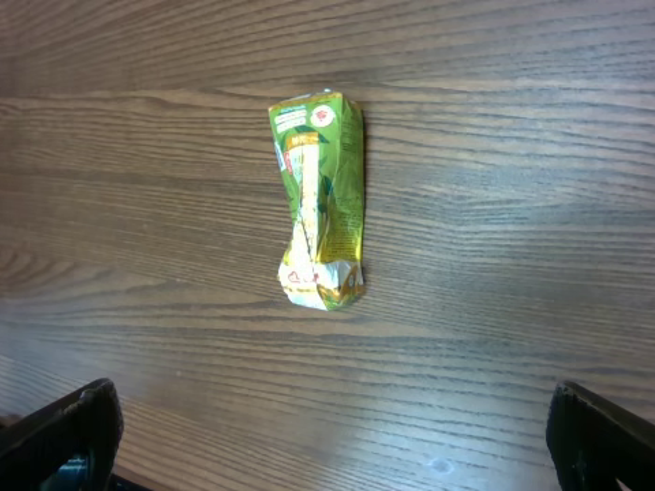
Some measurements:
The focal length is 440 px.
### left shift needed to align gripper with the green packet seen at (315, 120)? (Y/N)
Y

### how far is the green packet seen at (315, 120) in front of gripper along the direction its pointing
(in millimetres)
roughly 210 mm

